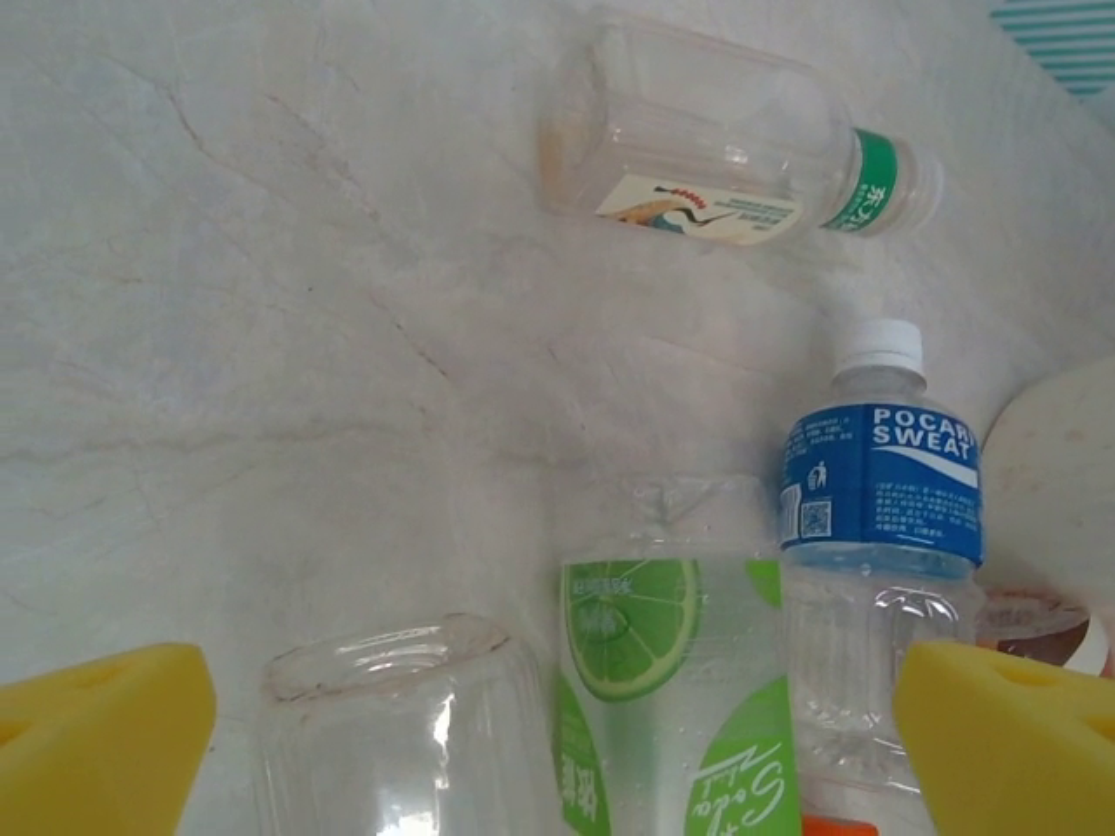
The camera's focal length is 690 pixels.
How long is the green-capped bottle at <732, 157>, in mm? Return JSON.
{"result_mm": 163}
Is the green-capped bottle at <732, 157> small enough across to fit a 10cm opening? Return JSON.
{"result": true}
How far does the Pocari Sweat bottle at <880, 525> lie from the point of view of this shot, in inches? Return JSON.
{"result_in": 8.3}
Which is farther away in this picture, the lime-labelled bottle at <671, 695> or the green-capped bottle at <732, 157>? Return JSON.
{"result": "green-capped bottle"}
